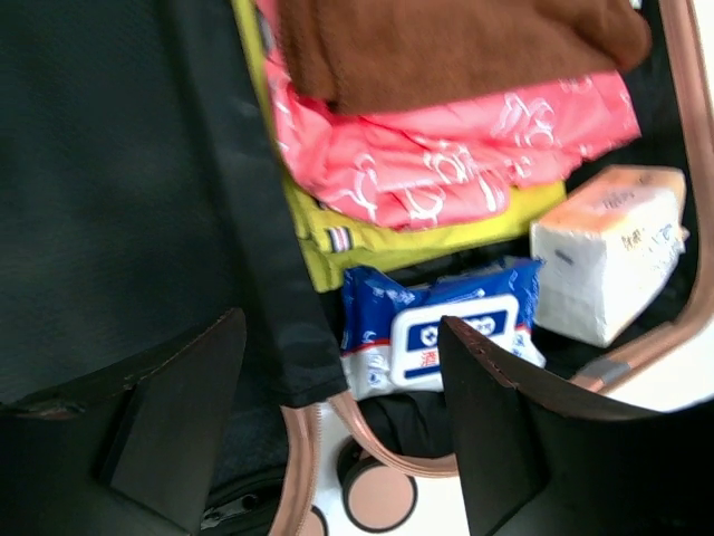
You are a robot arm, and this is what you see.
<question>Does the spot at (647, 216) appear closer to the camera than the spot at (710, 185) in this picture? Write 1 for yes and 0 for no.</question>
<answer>1</answer>
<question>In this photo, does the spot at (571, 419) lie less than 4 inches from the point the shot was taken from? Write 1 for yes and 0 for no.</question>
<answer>1</answer>
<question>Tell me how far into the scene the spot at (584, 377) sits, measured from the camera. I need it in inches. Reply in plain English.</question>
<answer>The camera is 12.6 inches from the spot at (584, 377).</answer>
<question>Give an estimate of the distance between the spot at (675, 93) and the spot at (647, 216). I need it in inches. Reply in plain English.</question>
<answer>Estimated: 5.7 inches.</answer>
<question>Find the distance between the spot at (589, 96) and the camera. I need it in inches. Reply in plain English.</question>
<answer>I'd estimate 14.2 inches.</answer>
